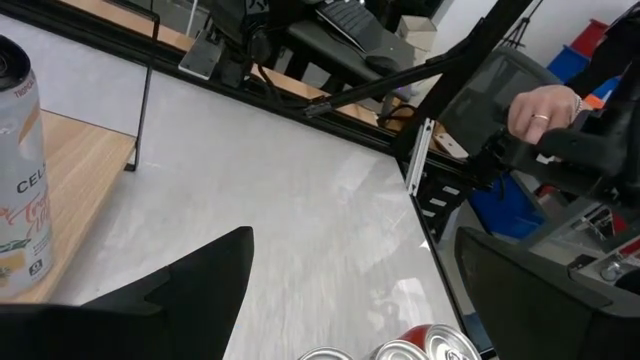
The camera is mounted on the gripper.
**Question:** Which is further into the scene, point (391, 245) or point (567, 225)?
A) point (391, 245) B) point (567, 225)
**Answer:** B

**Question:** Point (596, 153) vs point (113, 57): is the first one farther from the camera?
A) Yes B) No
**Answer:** B

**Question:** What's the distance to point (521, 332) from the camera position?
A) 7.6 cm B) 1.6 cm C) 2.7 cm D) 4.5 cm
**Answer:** A

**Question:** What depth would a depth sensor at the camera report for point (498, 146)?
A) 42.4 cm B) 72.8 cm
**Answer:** B

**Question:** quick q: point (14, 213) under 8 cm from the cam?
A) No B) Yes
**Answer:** A

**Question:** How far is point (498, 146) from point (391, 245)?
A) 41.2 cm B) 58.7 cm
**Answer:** A

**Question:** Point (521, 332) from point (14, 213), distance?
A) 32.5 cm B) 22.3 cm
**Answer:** B

